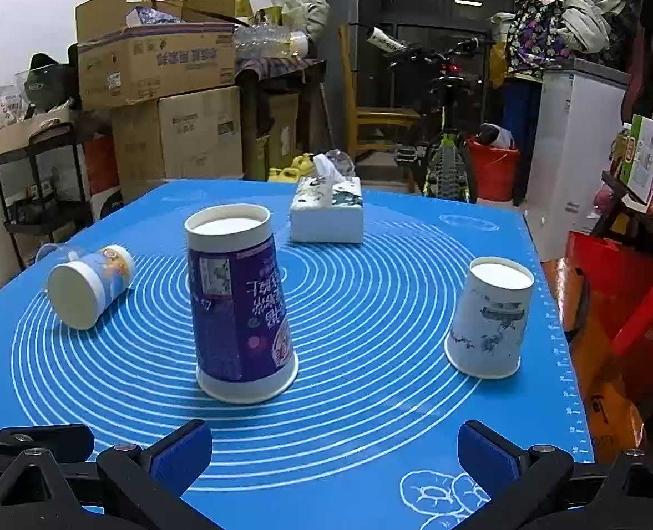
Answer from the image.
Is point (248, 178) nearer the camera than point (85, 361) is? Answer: no
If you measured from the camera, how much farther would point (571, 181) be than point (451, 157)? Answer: roughly 38.8cm
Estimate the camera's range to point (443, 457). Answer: roughly 23.7cm
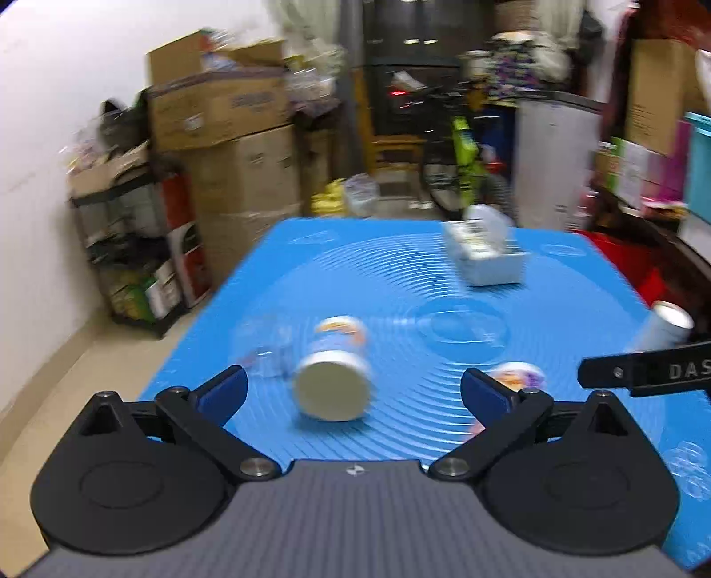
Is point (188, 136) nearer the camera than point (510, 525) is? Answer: no
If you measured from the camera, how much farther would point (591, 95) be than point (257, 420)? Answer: roughly 111.6cm
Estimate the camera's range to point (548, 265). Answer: roughly 51.0cm
